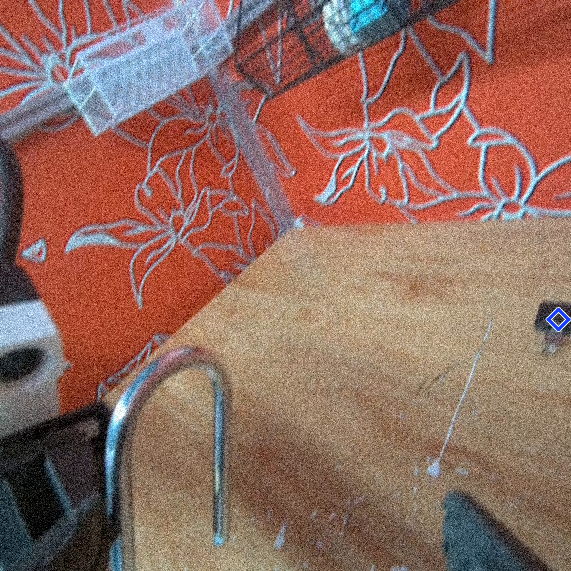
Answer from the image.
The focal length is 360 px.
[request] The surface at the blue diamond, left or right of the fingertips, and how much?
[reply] Right: 26.5 cm.
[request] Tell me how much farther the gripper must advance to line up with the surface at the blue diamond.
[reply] Approx. 22.8 cm.
